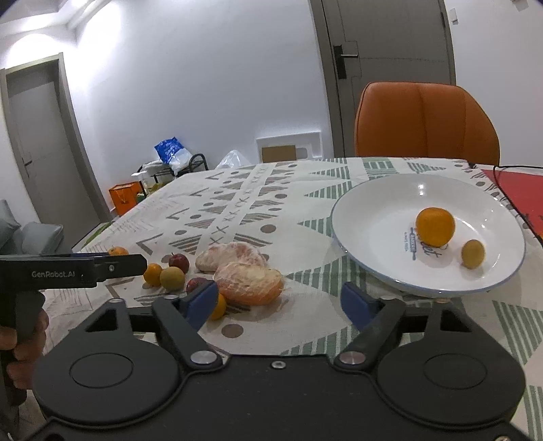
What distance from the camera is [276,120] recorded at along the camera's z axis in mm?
1651

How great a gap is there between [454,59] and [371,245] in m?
1.691

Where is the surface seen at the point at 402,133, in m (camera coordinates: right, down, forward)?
(0.355, -0.261, 0.634)

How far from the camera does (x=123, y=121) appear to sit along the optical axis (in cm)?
191.9

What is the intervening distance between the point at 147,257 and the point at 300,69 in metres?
1.564

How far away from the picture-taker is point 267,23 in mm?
1280

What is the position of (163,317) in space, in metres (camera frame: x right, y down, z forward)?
(-0.038, 0.031, 0.073)

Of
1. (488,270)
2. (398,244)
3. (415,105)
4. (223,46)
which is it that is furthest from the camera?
(223,46)

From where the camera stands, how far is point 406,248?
0.233 m

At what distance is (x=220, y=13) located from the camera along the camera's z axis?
4.191ft

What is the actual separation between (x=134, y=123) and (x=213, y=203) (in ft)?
6.946

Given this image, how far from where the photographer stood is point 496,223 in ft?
0.646

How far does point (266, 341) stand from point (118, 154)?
8.737 ft

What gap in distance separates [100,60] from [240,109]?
164.0cm

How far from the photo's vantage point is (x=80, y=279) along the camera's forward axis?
145 millimetres

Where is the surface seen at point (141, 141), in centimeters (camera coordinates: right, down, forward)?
(-126.6, -76.1, 199.3)

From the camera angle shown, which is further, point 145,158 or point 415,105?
point 145,158

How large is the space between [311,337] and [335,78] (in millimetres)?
1620

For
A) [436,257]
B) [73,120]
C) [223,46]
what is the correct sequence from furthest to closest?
1. [73,120]
2. [223,46]
3. [436,257]

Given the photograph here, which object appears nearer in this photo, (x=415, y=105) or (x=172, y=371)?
(x=172, y=371)

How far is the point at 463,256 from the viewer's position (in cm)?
18.9

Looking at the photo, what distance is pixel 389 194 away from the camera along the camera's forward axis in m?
0.291

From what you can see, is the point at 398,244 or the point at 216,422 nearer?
the point at 216,422
